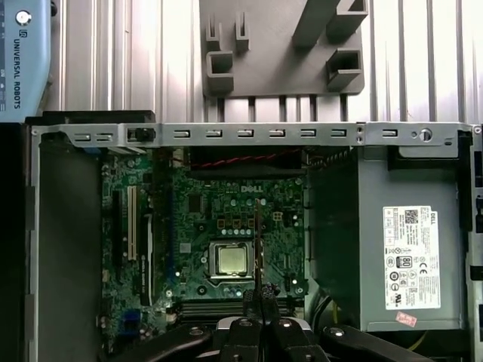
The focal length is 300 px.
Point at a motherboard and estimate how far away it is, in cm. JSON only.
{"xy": [178, 230], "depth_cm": 36.1}
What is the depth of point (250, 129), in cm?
20.8
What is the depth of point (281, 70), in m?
0.378
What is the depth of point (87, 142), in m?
0.205
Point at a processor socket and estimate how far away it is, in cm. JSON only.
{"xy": [230, 256], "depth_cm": 35.7}
